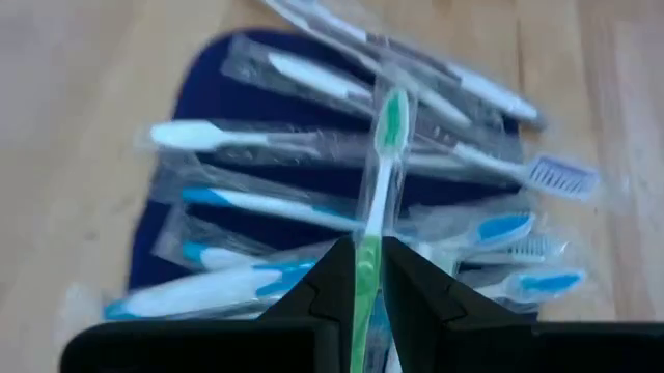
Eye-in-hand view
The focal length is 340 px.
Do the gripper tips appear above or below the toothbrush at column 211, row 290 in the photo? In the photo, the gripper tips are above the toothbrush at column 211, row 290.
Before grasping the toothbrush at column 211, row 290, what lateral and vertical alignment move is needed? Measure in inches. 2.4 inches to the left and 1.2 inches down should do it.
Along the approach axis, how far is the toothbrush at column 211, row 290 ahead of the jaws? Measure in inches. 0.7 inches.
